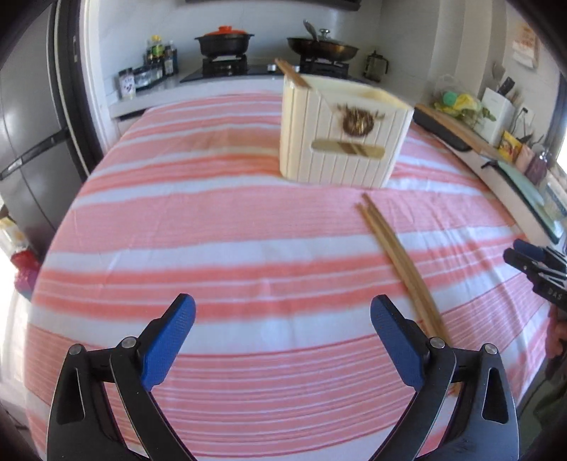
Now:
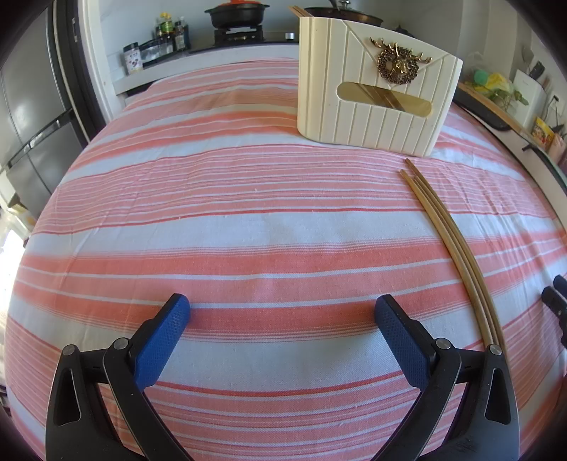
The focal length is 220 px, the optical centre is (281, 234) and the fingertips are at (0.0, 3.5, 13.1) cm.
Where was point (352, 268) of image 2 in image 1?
[320, 273]
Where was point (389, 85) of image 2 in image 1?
[350, 138]
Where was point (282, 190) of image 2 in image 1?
[271, 223]
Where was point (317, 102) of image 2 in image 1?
[296, 154]
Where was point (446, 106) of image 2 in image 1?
[397, 149]
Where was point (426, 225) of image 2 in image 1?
[374, 243]
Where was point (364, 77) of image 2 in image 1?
[331, 134]
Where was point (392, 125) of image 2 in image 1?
[352, 168]
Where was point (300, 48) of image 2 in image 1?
[284, 107]
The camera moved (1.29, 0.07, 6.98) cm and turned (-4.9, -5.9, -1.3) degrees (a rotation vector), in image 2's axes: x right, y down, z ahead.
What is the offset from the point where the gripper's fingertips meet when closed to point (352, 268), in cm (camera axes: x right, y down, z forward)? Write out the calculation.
Match in image 1: (320, 273)
Lens distortion: too large to triangulate
Estimated depth ~ 12.1 cm
Right of the camera ~ 4.1 cm
Down from the camera ~ 1.9 cm
From the fingertips = (right, down, depth) - fingertips = (4.1, 1.9, 12.1) - (0.0, 3.5, 13.1) = (4.1, -1.6, -1.0) cm
Between the fingers? maybe
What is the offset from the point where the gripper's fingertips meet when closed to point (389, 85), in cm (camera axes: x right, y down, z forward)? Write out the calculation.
Match in image 1: (350, 138)
Lens distortion: too large to triangulate
Estimated depth ~ 13.9 cm
Right of the camera ~ 9.3 cm
Down from the camera ~ -12.8 cm
From the fingertips = (right, down, depth) - fingertips = (9.3, -12.8, 13.9) - (0.0, 3.5, 13.1) = (9.3, -16.3, 0.8) cm
Between the fingers? no
